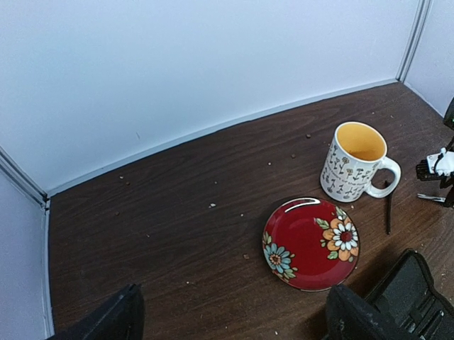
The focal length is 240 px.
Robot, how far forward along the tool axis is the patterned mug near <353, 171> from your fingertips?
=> 24.1 cm.
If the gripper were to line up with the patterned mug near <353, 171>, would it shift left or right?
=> Right.
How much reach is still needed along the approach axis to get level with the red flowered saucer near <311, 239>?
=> 22.6 cm.
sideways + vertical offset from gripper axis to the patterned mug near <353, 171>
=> Right: 17.8 cm / down: 4.1 cm.
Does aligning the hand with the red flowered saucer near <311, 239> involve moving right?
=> Yes.
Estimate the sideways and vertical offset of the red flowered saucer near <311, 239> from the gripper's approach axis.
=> Right: 12.2 cm / down: 15.2 cm.
